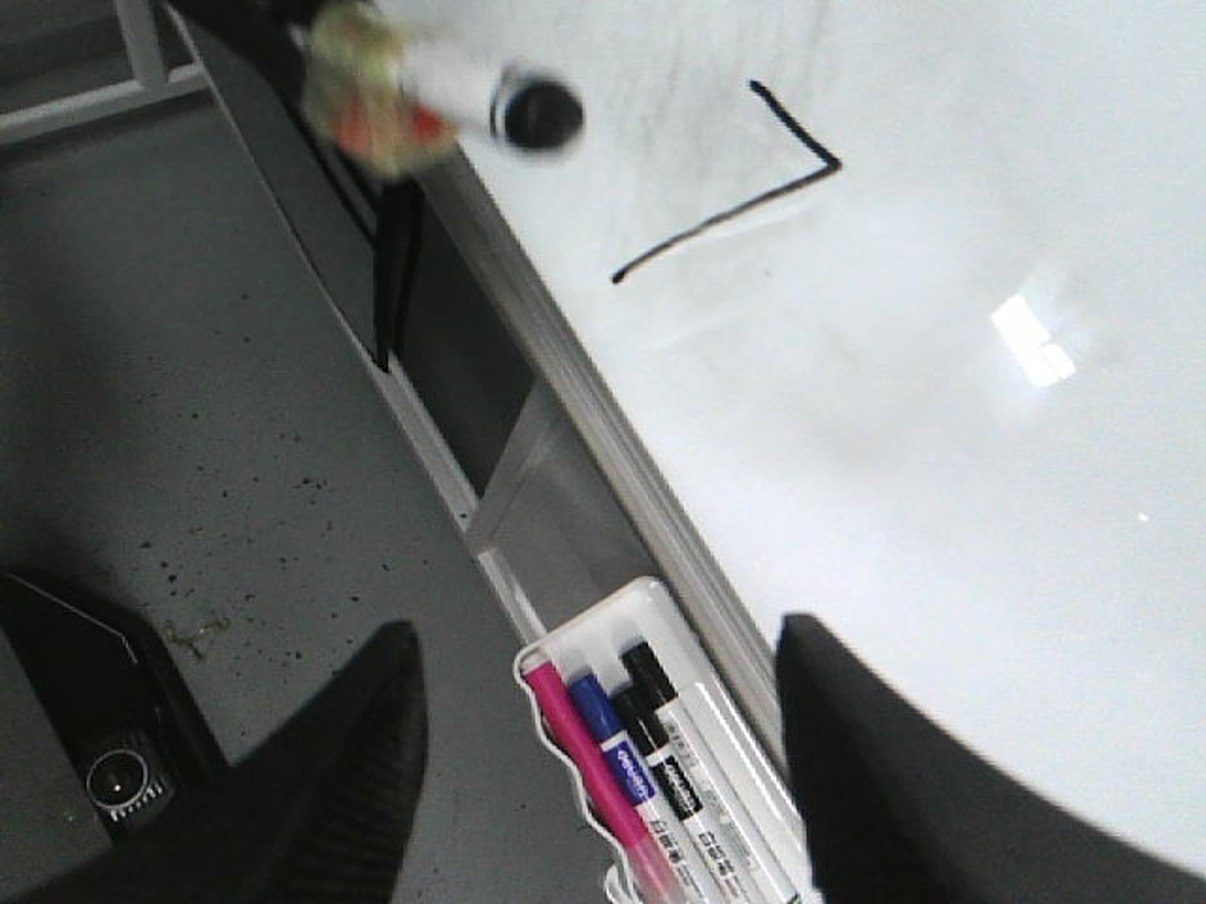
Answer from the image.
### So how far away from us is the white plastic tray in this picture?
Around 45.3cm.

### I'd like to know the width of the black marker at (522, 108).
Around 1.3cm.

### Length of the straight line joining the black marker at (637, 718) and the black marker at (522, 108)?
Around 33.3cm.

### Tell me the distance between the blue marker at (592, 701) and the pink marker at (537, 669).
Around 3.1cm.

